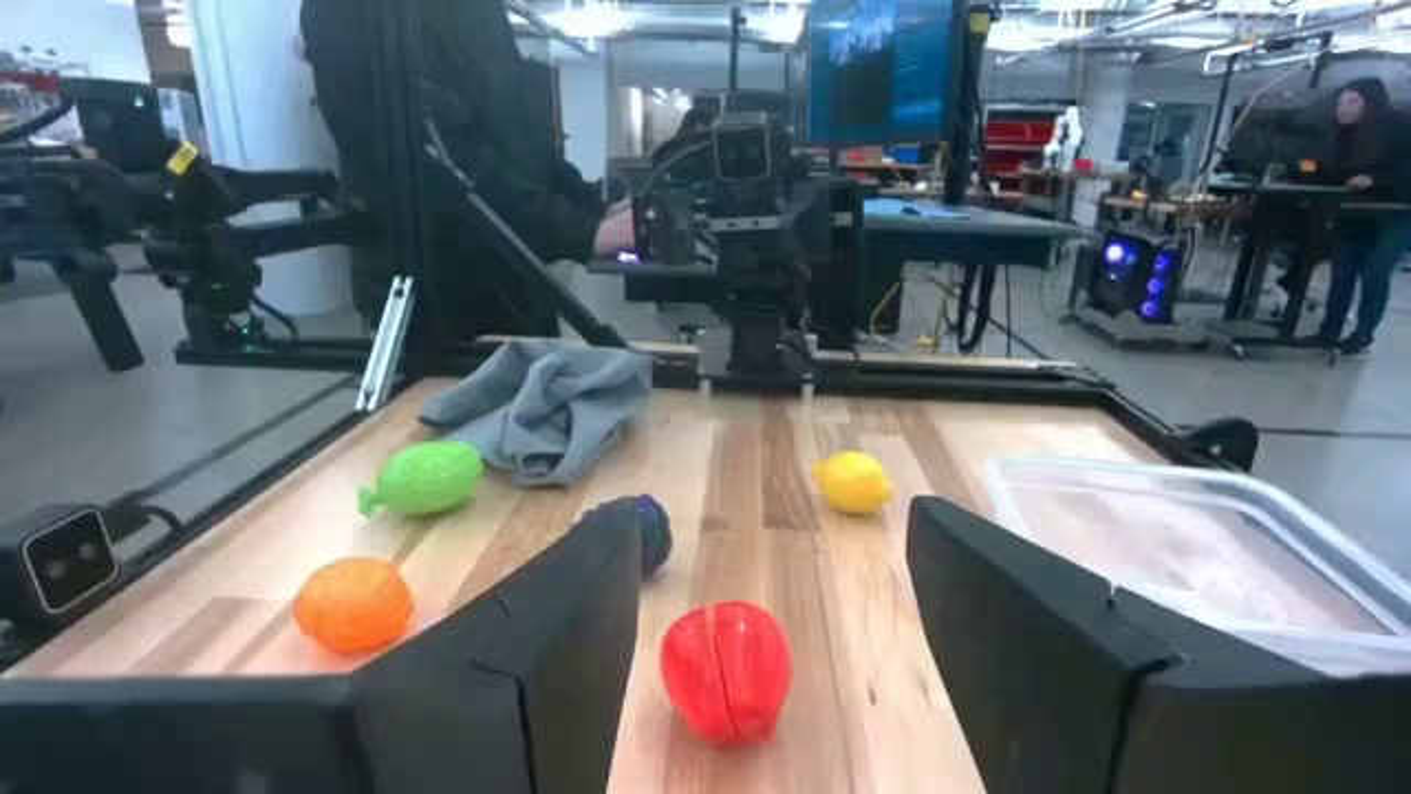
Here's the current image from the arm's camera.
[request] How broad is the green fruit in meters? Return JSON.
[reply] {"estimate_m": 0.063}
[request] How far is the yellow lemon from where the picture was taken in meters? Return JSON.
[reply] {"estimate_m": 0.500}
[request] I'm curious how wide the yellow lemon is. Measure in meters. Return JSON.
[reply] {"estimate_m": 0.043}
